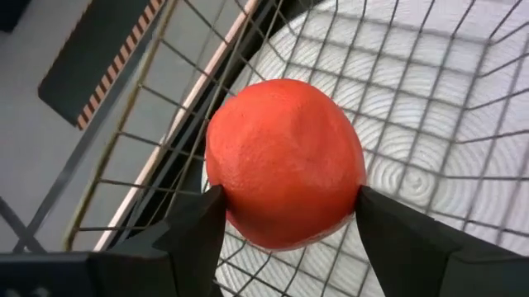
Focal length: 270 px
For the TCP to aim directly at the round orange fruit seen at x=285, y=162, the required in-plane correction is 0.00m to the left and 0.02m up.
